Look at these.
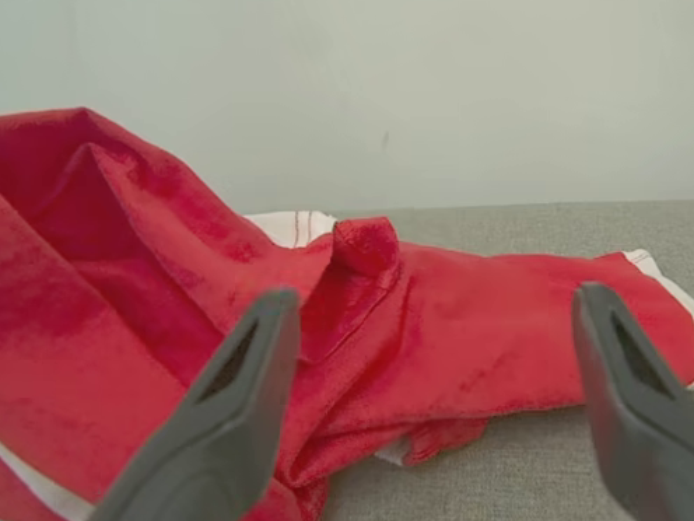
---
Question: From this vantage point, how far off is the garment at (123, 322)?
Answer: 0.219 m

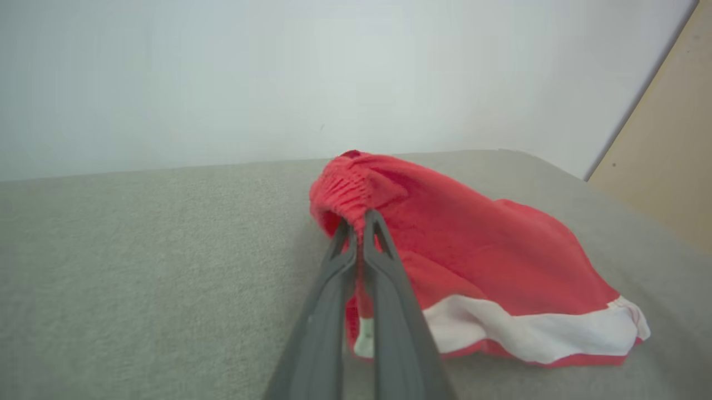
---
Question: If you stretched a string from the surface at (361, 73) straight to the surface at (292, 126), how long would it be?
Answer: 0.174 m

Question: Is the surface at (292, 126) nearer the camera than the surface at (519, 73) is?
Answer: yep

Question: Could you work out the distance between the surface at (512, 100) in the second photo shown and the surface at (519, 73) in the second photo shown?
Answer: 0.068 m

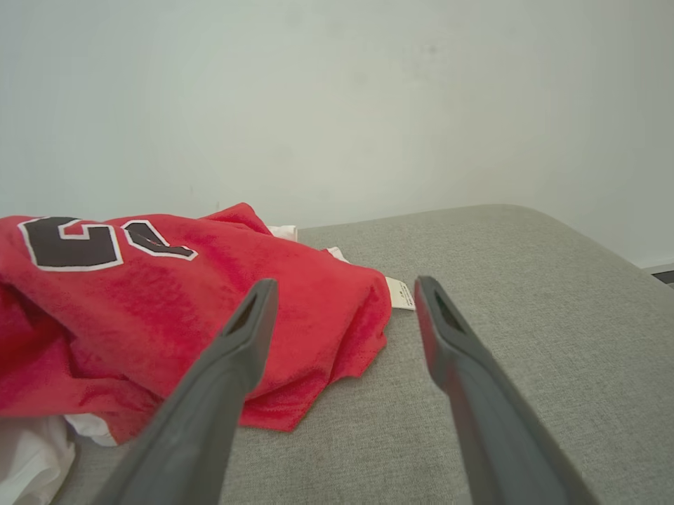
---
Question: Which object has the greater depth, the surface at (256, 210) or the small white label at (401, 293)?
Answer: the surface at (256, 210)

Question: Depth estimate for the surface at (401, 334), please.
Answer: 0.254 m

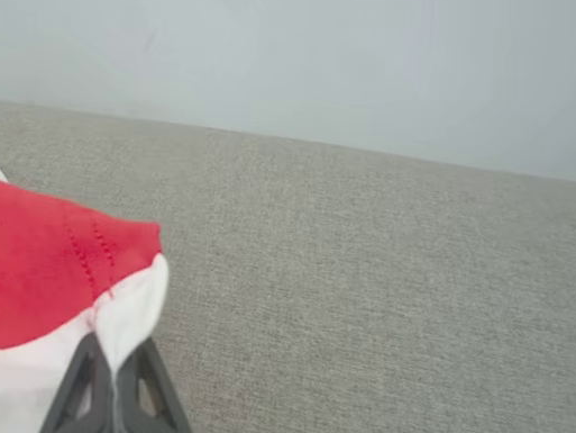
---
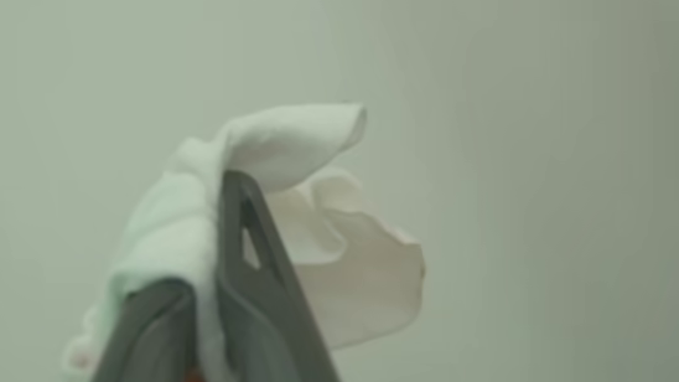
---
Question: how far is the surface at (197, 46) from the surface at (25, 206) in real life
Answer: 0.184 m

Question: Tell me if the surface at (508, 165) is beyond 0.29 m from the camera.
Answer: yep

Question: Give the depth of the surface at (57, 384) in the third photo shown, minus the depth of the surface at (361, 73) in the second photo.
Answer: -0.356 m

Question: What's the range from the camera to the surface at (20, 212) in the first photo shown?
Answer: 0.227 m

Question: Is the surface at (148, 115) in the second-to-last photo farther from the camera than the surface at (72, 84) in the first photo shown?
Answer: nope

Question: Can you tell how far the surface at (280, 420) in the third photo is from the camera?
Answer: 0.196 m

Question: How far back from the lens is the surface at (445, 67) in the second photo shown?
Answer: 0.604 m

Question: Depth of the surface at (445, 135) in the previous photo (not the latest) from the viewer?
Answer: 0.524 m

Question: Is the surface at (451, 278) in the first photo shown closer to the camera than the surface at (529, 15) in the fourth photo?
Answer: yep

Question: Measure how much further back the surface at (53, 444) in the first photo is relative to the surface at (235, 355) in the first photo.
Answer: 0.087 m

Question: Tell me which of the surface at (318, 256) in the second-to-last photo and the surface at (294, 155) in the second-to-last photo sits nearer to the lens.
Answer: the surface at (318, 256) in the second-to-last photo

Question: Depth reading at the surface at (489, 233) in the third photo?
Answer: 0.396 m

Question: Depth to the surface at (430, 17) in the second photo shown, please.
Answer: 0.531 m

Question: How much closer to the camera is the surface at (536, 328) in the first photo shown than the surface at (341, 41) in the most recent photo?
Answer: 0.287 m

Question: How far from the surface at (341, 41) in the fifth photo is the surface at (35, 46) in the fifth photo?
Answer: 0.252 m

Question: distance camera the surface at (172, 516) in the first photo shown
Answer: 0.075 m

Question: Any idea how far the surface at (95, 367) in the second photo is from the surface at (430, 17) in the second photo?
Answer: 0.683 m

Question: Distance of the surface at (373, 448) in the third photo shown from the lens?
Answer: 0.182 m

